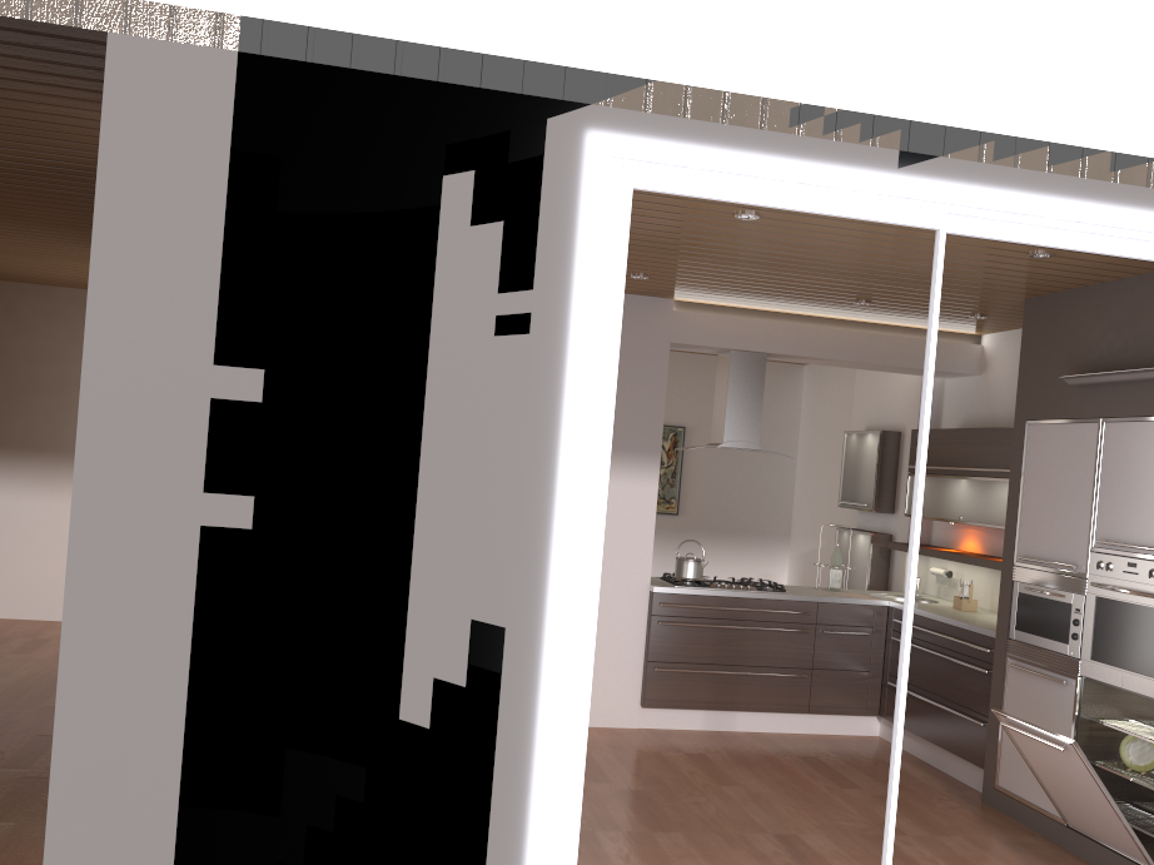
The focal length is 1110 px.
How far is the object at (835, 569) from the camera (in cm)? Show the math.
Opposite edges: (837, 542), (834, 590)
Physical size ~ 32.2 cm
Size in the image = sqrt((837 - 834)**2 + (590 - 542)**2) = 48 px
Depth = focal length * physical size / size in the image = 1110 * 32.2 / 48 = 744.6 cm
